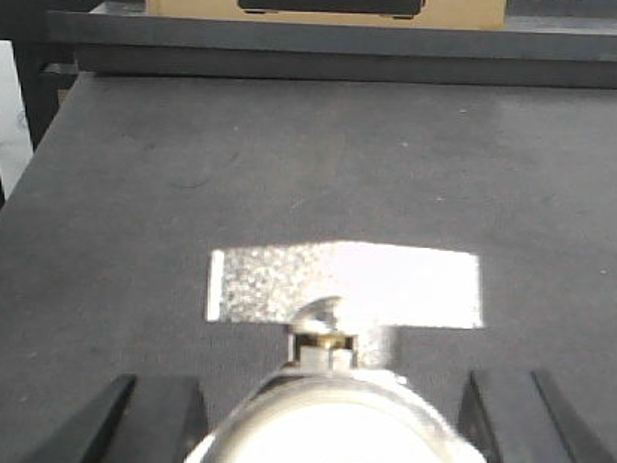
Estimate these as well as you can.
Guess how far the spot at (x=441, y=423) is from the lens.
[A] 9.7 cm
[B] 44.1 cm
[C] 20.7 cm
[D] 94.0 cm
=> A
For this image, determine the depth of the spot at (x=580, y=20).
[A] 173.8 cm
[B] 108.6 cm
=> B
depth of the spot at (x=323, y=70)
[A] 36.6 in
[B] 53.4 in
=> A
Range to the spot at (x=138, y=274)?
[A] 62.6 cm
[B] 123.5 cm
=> A
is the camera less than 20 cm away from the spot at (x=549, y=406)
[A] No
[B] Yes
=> B
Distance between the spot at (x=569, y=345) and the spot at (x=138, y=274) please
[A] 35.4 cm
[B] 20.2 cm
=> A
